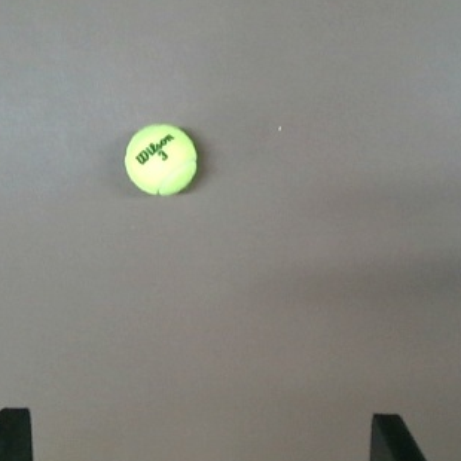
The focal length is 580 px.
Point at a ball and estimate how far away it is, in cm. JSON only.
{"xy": [162, 153], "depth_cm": 53.1}
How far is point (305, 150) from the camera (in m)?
0.592
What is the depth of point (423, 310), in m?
0.614
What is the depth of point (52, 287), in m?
0.609
